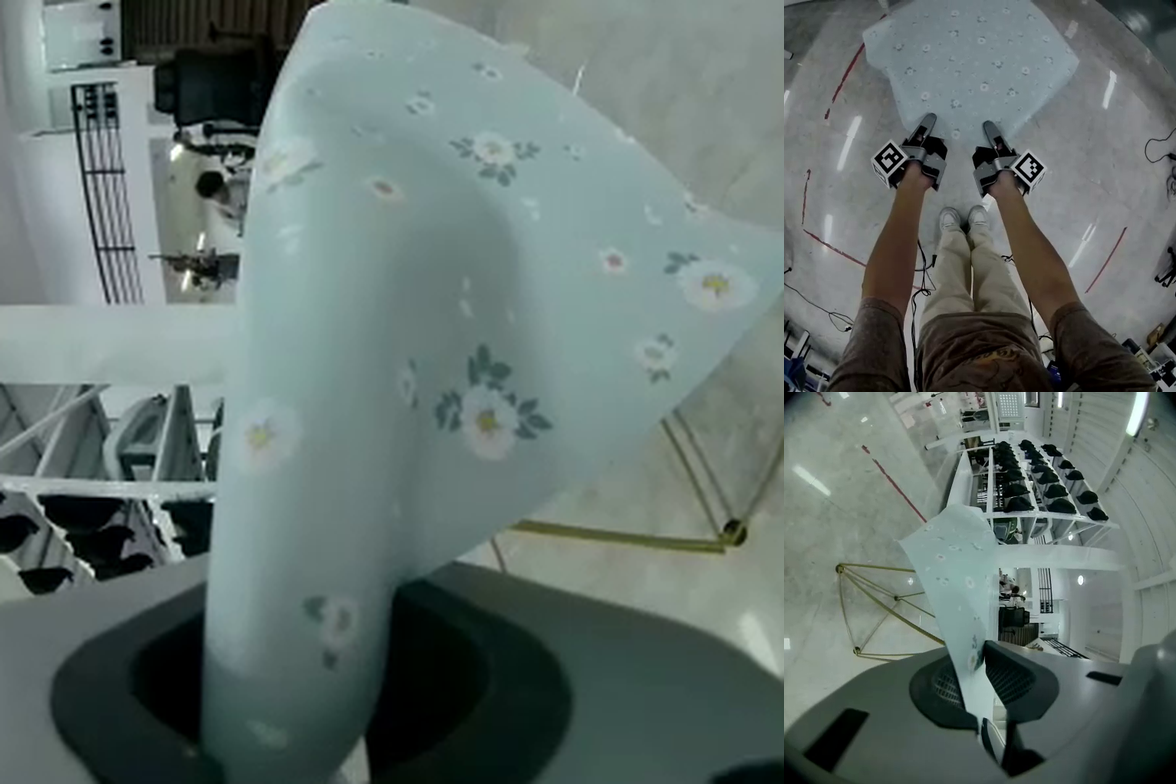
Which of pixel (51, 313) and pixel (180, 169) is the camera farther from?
pixel (180, 169)
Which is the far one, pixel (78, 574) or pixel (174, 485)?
pixel (78, 574)
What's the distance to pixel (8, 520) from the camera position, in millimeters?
1011 mm
